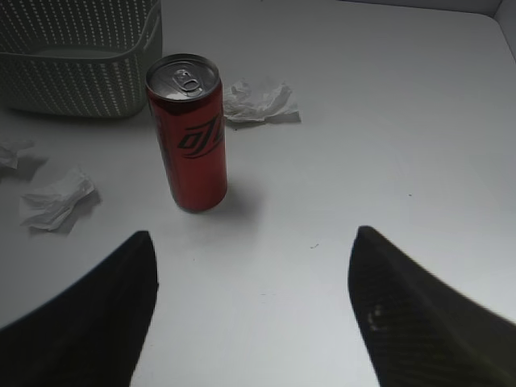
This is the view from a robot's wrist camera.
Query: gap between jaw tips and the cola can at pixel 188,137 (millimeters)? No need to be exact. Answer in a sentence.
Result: It's 196 mm.
